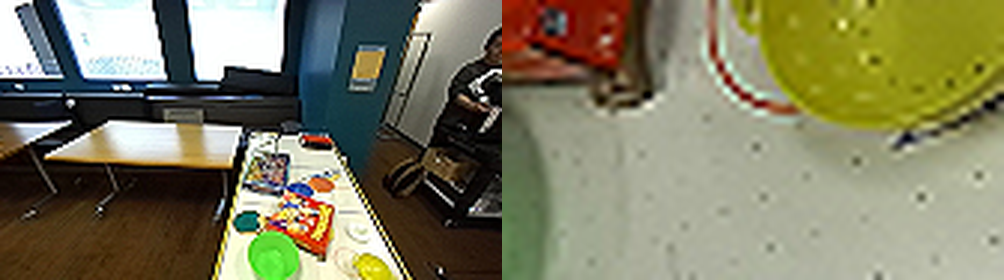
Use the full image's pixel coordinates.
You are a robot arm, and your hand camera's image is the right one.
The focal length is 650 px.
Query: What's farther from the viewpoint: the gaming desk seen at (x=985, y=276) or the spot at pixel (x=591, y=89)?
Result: the spot at pixel (x=591, y=89)
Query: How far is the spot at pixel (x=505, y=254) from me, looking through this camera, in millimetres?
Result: roughly 458 millimetres
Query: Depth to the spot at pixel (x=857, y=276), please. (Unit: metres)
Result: roughly 0.272 metres
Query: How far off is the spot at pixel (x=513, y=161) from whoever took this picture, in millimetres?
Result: roughly 472 millimetres
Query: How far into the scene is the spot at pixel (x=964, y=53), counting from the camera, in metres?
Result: roughly 0.248 metres
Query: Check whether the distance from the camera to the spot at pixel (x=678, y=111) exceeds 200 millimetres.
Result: yes
